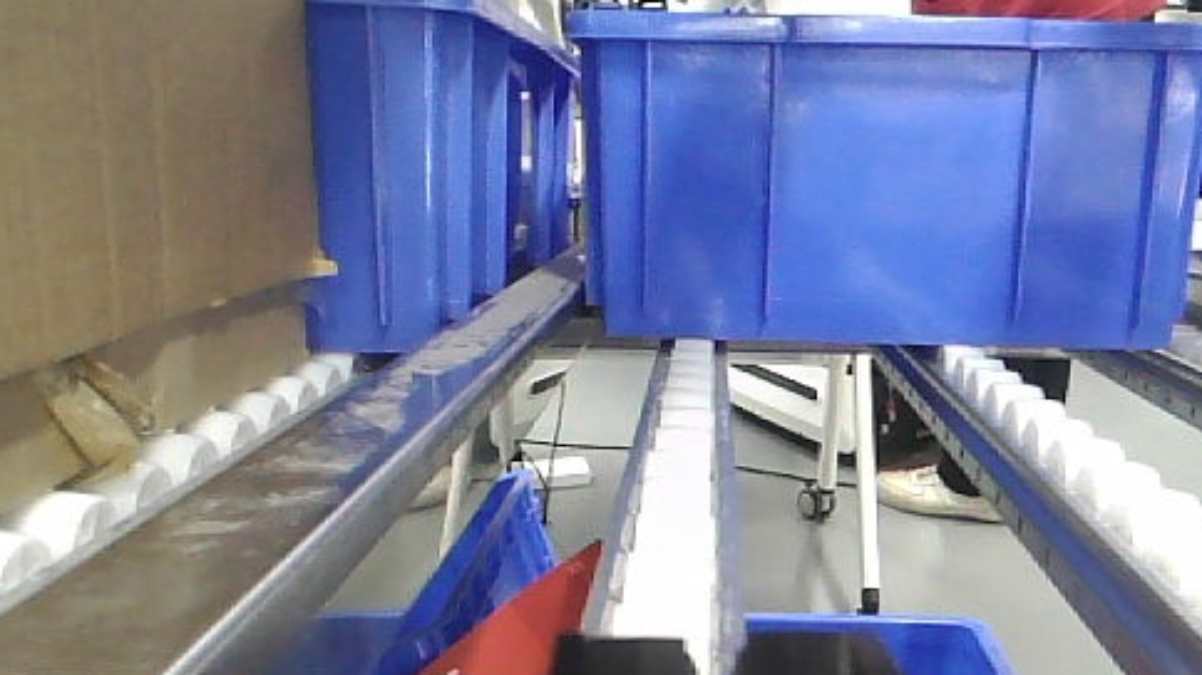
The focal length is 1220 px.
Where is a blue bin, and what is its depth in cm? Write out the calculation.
Location: (833, 177)
Edge pixels: (588, 173), (1194, 187)
Size in the image = sqrt((1194 - 588)^2 + (187 - 173)^2) = 606 px
Actual size: about 33.4 cm
Distance = focal length * actual size / size in the image = 1220 * 33.4 / 606 = 67.2 cm
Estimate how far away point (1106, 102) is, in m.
0.657
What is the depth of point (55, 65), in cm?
34.2
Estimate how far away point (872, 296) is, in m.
0.688
